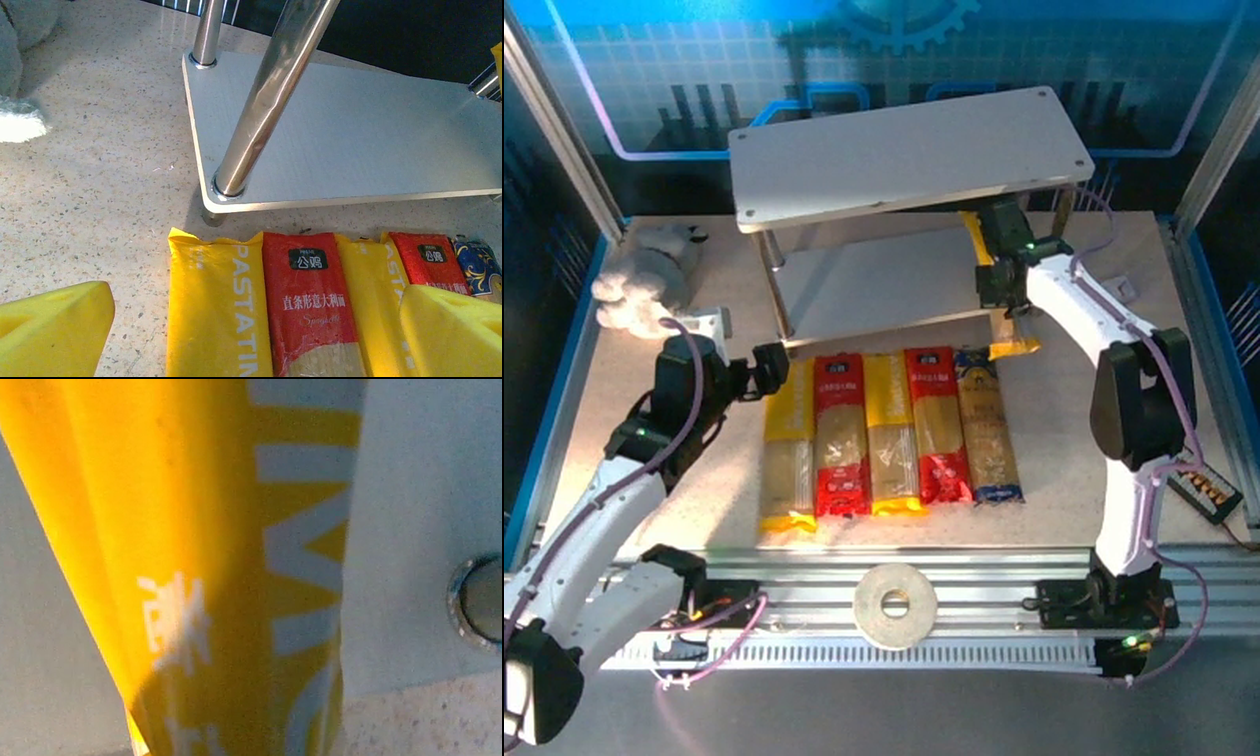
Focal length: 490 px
**Could you figure out which of the sixth yellow pack at 245,557 and pixel 465,664 is farther away?
Options: pixel 465,664 | the sixth yellow pack at 245,557**
pixel 465,664

**Could you figure out which of pixel 34,581 and pixel 426,409 is farther away?
Options: pixel 34,581 | pixel 426,409**
pixel 426,409

**Could you figure out which of pixel 368,486 and pixel 301,724 is farther away?
Options: pixel 301,724 | pixel 368,486**
pixel 368,486

**Please report the distance between the lens and pixel 424,645.
Options: 214 mm | 113 mm**
214 mm

